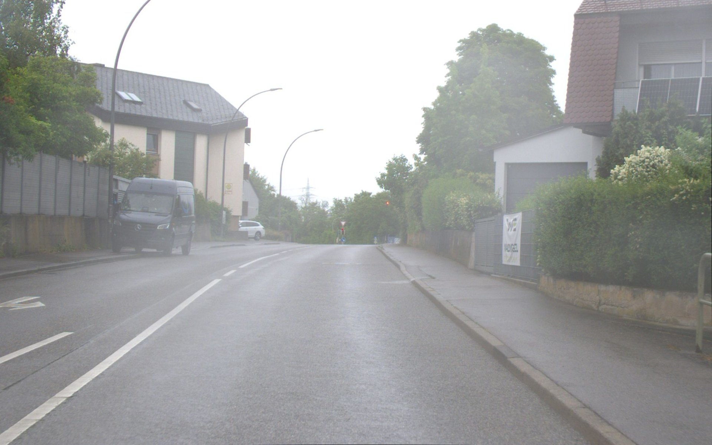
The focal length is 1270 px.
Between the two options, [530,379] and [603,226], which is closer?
[530,379]

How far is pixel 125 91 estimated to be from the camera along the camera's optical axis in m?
45.6

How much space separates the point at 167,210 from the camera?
42846mm

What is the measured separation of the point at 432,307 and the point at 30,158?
1684cm

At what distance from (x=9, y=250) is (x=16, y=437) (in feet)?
80.3

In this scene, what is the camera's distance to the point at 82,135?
130 feet

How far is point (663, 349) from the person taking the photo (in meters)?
13.7

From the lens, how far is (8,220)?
32546 mm

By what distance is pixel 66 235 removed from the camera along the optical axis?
3836 cm

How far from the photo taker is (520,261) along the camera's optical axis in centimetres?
2487

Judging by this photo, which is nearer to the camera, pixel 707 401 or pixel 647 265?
pixel 707 401

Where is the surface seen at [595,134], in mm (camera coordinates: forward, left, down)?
(38096, -7253, -2481)

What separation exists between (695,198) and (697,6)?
22124 mm

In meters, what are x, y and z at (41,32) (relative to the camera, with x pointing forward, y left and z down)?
(49.17, 12.08, -7.13)

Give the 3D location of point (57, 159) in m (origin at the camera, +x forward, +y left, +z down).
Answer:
(37.57, 8.76, -1.72)

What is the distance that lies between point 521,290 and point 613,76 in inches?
596

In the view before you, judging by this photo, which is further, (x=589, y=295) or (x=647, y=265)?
(x=589, y=295)

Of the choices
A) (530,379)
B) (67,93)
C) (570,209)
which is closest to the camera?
(530,379)

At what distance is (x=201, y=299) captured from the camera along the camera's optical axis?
69.2 feet

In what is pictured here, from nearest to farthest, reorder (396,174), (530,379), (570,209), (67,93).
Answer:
(530,379) < (570,209) < (67,93) < (396,174)

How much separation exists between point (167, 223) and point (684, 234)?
28.8m

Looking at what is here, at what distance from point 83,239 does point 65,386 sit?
99.2 feet

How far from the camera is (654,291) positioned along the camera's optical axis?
1652 centimetres
